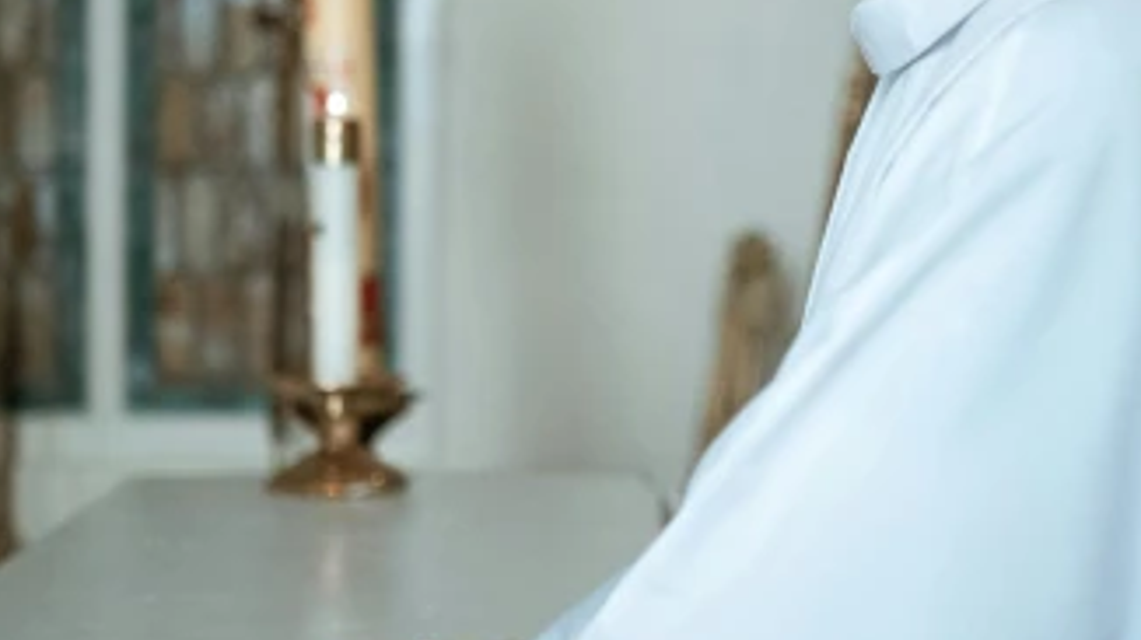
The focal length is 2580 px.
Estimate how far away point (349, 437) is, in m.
3.346
